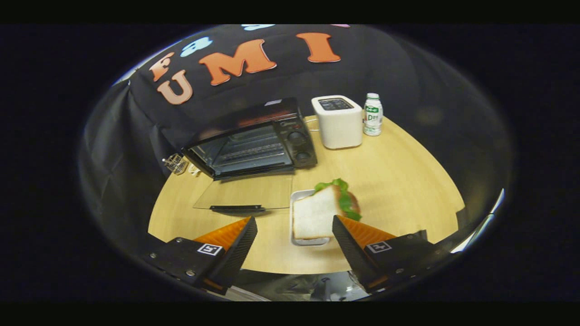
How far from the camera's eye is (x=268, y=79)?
21.99 inches

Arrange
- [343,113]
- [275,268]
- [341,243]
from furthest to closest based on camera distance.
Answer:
1. [343,113]
2. [275,268]
3. [341,243]

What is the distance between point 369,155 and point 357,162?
0.051m

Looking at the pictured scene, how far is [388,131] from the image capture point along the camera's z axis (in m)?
0.449

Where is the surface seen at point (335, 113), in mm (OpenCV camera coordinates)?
(106, -164, 346)

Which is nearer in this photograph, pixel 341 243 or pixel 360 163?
pixel 341 243

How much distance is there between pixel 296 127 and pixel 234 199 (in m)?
0.294

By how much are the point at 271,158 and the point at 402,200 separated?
1.238ft

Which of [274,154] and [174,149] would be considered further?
[174,149]

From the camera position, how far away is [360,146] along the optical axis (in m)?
0.430

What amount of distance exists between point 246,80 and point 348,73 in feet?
1.565

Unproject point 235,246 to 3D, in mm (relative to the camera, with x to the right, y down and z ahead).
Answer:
(-41, 63, 86)

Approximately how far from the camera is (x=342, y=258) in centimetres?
23.2

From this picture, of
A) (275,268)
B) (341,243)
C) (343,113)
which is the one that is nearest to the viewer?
(341,243)

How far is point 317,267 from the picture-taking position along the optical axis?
0.231m

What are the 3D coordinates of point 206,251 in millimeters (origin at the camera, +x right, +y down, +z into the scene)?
(-53, 58, 65)

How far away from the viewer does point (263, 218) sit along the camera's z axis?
344mm

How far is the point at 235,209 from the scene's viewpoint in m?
0.311

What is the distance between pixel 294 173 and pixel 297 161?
5.2cm

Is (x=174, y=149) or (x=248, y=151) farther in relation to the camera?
(x=174, y=149)

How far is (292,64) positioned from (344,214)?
67.4cm

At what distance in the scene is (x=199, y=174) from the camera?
1.815ft

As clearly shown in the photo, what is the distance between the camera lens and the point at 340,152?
1.432ft
